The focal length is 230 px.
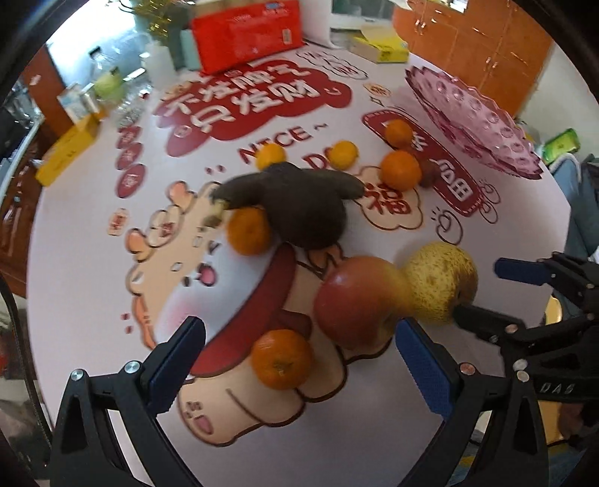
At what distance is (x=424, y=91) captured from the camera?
27.5 centimetres

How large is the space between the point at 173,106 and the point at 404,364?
0.504 metres

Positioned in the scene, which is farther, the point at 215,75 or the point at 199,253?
the point at 215,75

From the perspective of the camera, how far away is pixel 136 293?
0.602 feet

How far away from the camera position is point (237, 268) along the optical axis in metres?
0.194

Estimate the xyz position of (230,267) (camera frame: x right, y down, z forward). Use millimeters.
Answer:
(-59, 12, 195)

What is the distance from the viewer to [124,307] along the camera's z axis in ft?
0.582

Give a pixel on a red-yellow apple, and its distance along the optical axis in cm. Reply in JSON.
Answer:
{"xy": [356, 299], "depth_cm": 12.8}

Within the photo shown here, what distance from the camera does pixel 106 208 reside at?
0.737 ft

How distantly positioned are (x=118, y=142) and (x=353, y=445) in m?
0.535

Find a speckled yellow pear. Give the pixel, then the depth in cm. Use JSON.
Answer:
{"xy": [442, 284], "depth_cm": 13.3}

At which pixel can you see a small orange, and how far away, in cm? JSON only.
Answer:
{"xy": [281, 358], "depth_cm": 13.4}

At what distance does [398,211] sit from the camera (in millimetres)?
218

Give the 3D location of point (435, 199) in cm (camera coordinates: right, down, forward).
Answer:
(15.9, -6.4, 22.7)

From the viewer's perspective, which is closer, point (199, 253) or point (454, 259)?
point (454, 259)

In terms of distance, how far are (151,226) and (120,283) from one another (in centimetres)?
7.1

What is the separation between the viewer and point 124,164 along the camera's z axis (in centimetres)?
25.6

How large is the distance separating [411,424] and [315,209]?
0.199 m

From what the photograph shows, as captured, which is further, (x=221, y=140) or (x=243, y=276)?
(x=221, y=140)

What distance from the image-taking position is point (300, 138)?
0.259m
